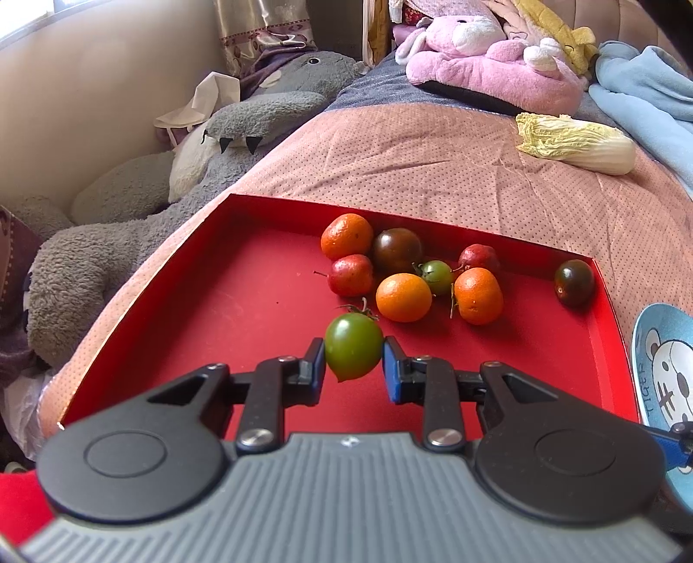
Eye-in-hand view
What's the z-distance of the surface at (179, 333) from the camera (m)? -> About 0.201 meters.
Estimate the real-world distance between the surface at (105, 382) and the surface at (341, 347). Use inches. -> They're about 6.4 inches apart.
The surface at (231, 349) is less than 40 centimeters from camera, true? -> Yes
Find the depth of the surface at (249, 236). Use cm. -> Close to 27.4 centimeters.
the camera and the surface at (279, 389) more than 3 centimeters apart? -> Yes
